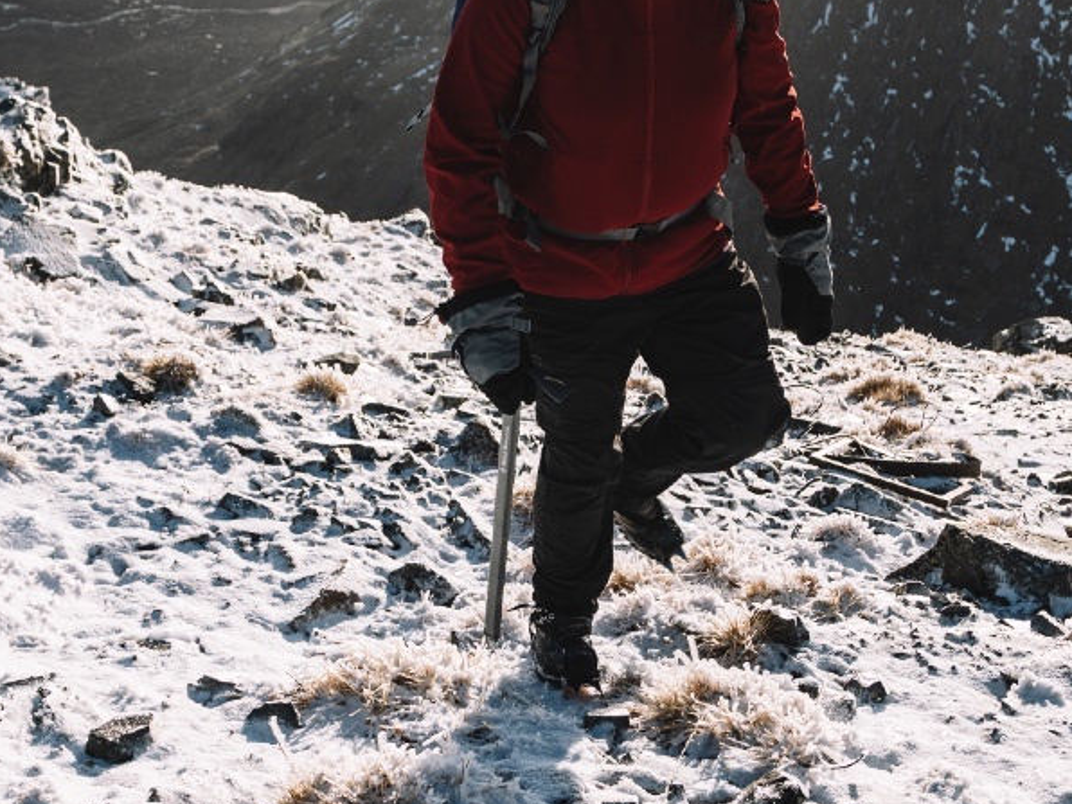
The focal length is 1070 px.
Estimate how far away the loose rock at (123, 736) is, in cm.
406.2
